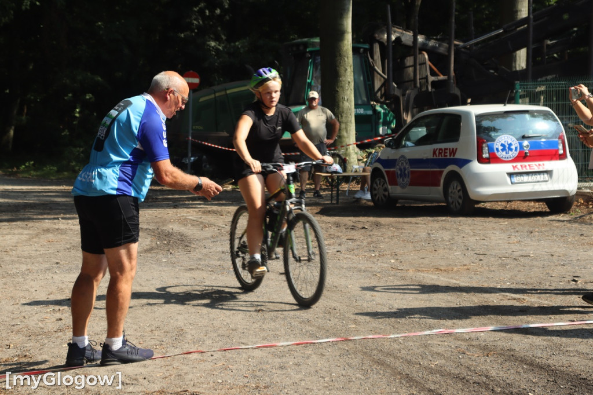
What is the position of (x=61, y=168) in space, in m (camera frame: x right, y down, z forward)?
(-8.85, -1.10, 29.81)

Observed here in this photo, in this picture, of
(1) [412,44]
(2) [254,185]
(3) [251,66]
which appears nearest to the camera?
(2) [254,185]

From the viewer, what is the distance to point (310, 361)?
493 centimetres

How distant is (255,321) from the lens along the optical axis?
20.0ft

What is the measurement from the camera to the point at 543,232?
1070cm

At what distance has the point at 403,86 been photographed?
2148 cm

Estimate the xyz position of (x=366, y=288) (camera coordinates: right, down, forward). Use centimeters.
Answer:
(65, 84, 730)

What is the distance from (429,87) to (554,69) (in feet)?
10.4

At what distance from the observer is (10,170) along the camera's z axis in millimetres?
30234

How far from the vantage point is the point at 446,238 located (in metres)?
10.3

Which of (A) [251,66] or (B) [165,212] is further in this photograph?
(A) [251,66]

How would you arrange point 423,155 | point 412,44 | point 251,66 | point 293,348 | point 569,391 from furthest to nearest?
point 251,66 → point 412,44 → point 423,155 → point 293,348 → point 569,391

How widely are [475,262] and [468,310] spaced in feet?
7.98

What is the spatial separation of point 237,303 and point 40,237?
5.09m

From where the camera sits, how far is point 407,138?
13797mm

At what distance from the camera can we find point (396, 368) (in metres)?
4.73

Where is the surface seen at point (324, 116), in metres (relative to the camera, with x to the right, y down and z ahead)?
(0.54, -1.55, 15.25)

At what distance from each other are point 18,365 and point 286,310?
2242 millimetres

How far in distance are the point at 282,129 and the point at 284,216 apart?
0.78m

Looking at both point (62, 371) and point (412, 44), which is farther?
point (412, 44)

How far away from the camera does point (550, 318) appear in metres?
6.00

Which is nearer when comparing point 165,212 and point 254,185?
point 254,185

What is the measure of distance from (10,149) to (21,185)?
58.6 feet
